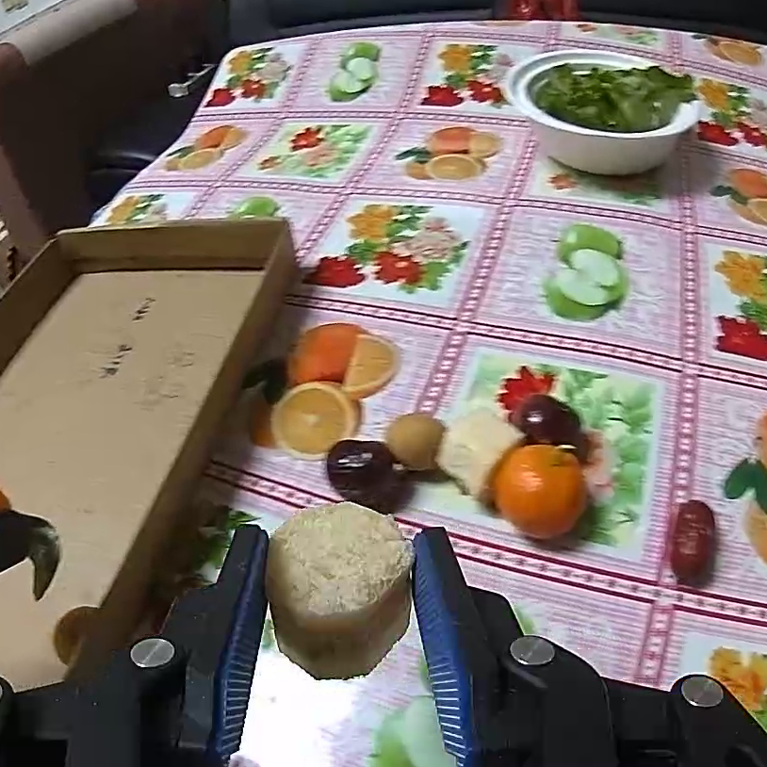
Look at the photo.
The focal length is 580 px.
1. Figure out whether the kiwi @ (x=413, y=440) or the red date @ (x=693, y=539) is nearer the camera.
the red date
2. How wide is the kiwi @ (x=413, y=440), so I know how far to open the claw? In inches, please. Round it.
around 1 inch
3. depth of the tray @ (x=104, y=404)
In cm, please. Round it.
around 31 centimetres
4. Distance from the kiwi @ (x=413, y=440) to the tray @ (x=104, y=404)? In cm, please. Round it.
around 18 centimetres
